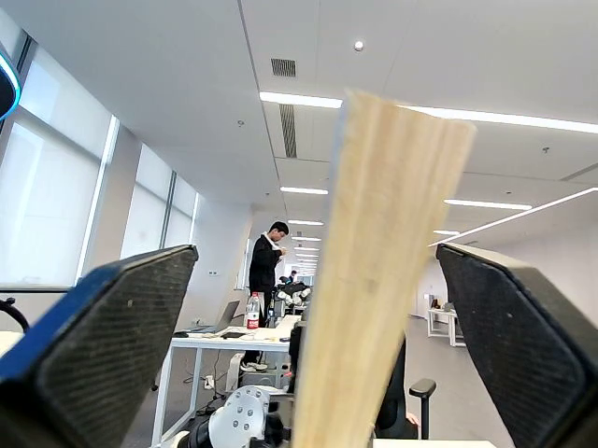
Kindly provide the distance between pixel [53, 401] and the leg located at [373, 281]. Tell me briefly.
Roughly 0.081 meters in a straight line.
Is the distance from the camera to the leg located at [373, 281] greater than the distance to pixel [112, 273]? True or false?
True
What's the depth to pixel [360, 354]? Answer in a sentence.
I'd say 0.109 meters.
